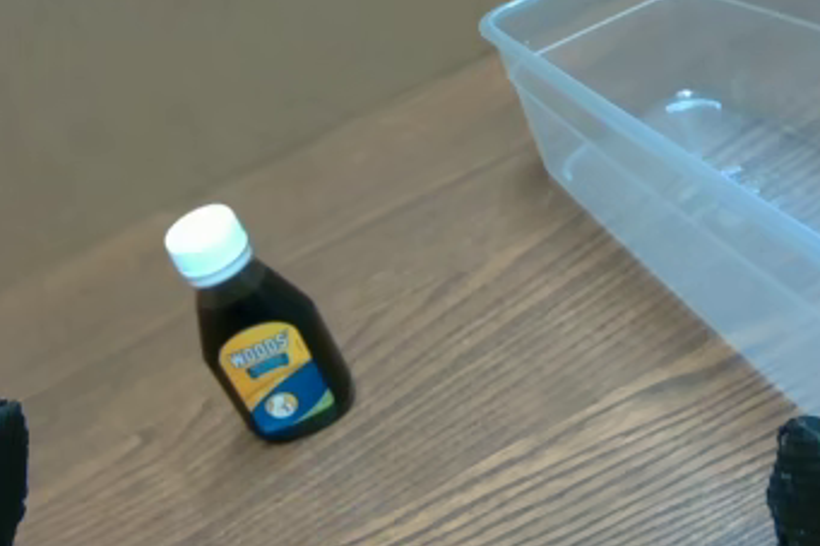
1. Measuring sideways from the bottle at (275, 359), which edge of the frame, left or right, could a ruler reach in the shortest distance? Return JSON.
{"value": "left"}
2. With the picture turned half a revolution, where would the gripper lie relative to the bottle at (275, 359), left or right? Return JSON.
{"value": "left"}
